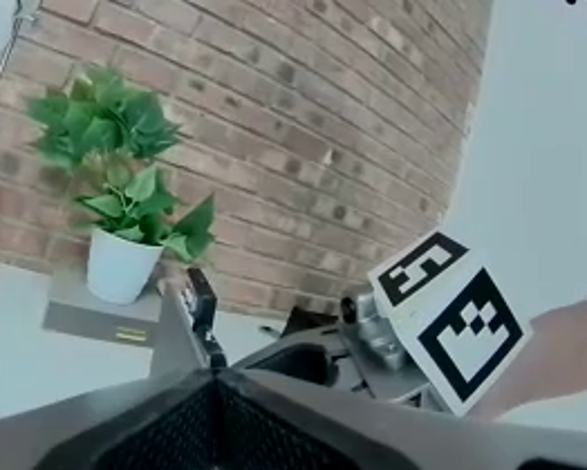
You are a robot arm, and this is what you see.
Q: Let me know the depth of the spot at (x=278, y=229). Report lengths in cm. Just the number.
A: 74.4
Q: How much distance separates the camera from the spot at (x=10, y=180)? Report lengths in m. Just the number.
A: 0.418
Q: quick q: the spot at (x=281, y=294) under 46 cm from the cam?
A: No
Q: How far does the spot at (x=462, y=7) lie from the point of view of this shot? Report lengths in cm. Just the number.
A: 94.0
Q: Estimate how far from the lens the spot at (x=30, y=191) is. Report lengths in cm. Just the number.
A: 44.2
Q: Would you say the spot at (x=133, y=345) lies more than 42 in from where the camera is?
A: No
